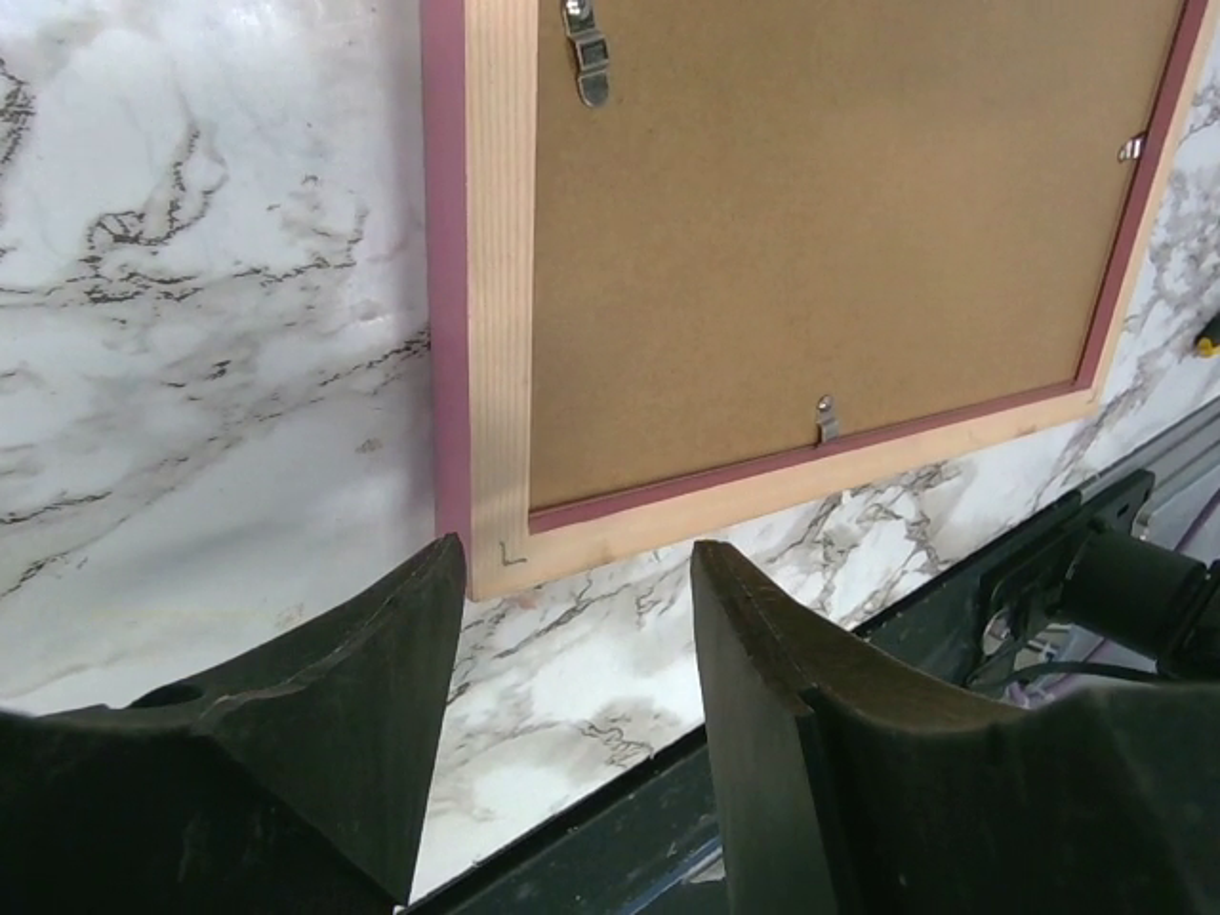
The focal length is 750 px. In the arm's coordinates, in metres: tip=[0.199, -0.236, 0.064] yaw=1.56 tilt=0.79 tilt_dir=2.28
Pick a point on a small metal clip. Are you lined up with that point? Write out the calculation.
Small metal clip: pixel (591, 48)
Going straight down, the gripper lands at: (504, 507)
Error right in the picture ≈ 0.031 m
Error up in the picture ≈ 0.097 m
Picture right, in the arm's axes = (cos(yaw), sin(yaw)) = (cos(1.56), sin(1.56)) = (0.011, 1.000)
Picture up, in the arm's axes = (-sin(yaw), cos(yaw)) = (-1.000, 0.011)
Move = error right × picture right + error up × picture up = 0.031 × (0.011, 1.000) + 0.097 × (-1.000, 0.011) = (-0.097, 0.032) m
Goal = tip + move = (0.199, -0.236) + (-0.097, 0.032) = (0.102, -0.204) m
Length of the move = √((-0.097)² + 0.032²) = 0.102 m
Lined up (within 0.02 m)? 0.102 ≥ 0.02, so no
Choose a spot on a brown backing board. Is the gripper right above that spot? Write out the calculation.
Brown backing board: pixel (853, 201)
Going straight down, the gripper lands at: (504, 507)
Error right in the picture ≈ 0.125 m
Error up in the picture ≈ 0.063 m
Picture right, in the arm's axes = (cos(yaw), sin(yaw)) = (cos(1.56), sin(1.56)) = (0.011, 1.000)
Picture up, in the arm's axes = (-sin(yaw), cos(yaw)) = (-1.000, 0.011)
Move = error right × picture right + error up × picture up = 0.125 × (0.011, 1.000) + 0.063 × (-1.000, 0.011) = (-0.062, 0.126) m
Goal = tip + move = (0.199, -0.236) + (-0.062, 0.126) = (0.137, -0.110) m
Length of the move = √((-0.062)² + 0.126²) = 0.140 m
Lined up (within 0.02 m)? 0.140 ≥ 0.02, so no
